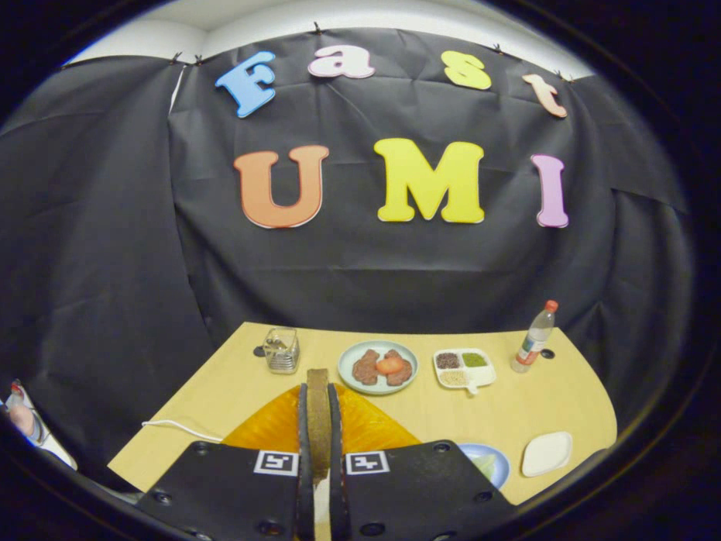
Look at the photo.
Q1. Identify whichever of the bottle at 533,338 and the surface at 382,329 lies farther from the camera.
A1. The surface at 382,329.

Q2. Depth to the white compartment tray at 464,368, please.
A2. Roughly 56.1 cm.

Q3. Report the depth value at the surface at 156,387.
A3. Roughly 58.9 cm.

